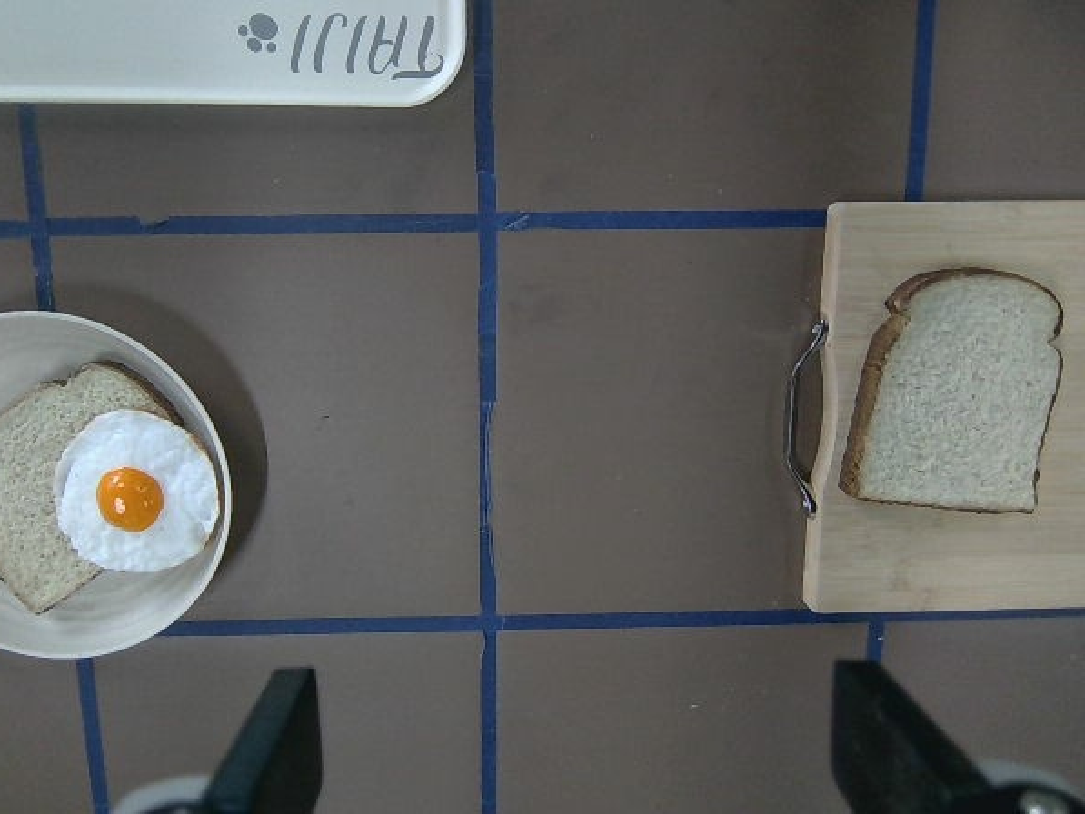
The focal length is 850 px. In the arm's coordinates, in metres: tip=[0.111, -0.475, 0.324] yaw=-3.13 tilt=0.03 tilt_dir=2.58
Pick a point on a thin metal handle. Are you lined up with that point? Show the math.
Thin metal handle: pixel (793, 418)
Spot straight below the gripper: (514, 405)
Error right in the image: about 0.162 m
Error up in the image: about -0.011 m
Image right, in the arm's axes = (cos(yaw), sin(yaw)) = (cos(-3.13), sin(-3.13)) = (-1.000, -0.012)
Image up, in the arm's axes = (-sin(yaw), cos(yaw)) = (0.012, -1.000)
Move = error right * image right + error up * image up = 0.162 * (-1.000, -0.012) + (-0.011) * (0.012, -1.000) = (-0.162, 0.009) m
Target = tip + move = (0.111, -0.475) + (-0.162, 0.009) = (-0.051, -0.466) m
Distance to move = sqrt((-0.162)^2 + 0.009^2) = 0.162 m
Lined up (within 0.02 m)? 0.162 >= 0.02, so no
